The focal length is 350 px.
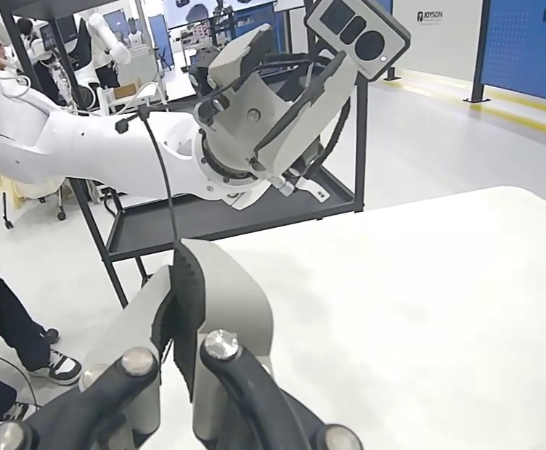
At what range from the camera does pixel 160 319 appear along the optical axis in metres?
0.093

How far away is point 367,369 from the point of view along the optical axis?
0.370m

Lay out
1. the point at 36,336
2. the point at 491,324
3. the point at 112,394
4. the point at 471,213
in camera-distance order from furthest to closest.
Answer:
the point at 36,336 > the point at 471,213 > the point at 491,324 > the point at 112,394

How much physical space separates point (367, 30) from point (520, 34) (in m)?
2.054

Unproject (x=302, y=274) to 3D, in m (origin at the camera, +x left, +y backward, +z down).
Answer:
(-0.035, -0.489, 0.064)

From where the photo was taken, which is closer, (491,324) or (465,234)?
(491,324)

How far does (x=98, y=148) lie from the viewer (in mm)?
368

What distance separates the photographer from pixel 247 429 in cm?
6.9

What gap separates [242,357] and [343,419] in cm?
29.6

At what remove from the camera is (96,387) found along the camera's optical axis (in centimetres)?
6.8

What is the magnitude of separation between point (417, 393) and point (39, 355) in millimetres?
980

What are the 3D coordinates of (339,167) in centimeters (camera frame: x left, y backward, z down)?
(-31.4, -188.6, -29.2)

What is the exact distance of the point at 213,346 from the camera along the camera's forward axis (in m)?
0.078

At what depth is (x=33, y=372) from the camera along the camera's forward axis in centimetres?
93.6

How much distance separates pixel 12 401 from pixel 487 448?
98.5 centimetres

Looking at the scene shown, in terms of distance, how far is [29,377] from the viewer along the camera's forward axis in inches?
37.38

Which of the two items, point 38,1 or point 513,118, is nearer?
point 38,1
